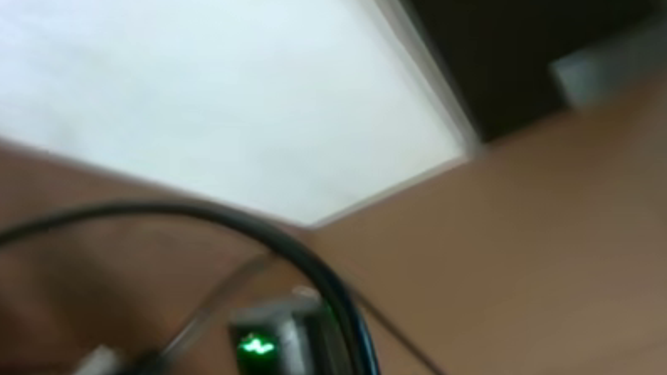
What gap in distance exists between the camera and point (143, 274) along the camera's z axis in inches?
25.33

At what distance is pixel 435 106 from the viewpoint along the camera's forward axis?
31.54 inches

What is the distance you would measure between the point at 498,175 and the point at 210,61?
2.082ft

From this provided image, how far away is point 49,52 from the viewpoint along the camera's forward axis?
45.9 centimetres

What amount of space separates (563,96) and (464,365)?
20.48 inches

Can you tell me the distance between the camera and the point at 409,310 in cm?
102.5

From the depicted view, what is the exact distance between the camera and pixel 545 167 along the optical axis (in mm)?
962

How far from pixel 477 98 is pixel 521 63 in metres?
0.096

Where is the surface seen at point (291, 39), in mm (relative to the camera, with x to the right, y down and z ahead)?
(-39, -140, 539)

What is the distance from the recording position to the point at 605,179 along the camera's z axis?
0.915 meters

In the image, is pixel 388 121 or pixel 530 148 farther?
pixel 530 148

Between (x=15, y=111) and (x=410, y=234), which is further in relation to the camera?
(x=410, y=234)

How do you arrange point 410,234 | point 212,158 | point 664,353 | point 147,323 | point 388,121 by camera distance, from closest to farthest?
point 147,323
point 212,158
point 388,121
point 664,353
point 410,234

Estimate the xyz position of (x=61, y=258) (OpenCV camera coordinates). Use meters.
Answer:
(-0.266, 0.070, 0.550)

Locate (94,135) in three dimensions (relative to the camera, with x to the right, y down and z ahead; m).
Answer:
(-0.242, -0.052, 0.583)

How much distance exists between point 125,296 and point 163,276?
0.247 ft

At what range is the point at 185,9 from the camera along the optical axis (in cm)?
46.0

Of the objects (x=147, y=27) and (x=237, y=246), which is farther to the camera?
(x=237, y=246)

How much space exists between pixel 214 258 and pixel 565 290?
59.1 cm

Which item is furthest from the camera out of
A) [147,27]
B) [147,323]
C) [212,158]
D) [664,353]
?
[664,353]

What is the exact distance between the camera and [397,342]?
3.353 feet

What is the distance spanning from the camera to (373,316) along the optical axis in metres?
1.053

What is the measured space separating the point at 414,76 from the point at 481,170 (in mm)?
383
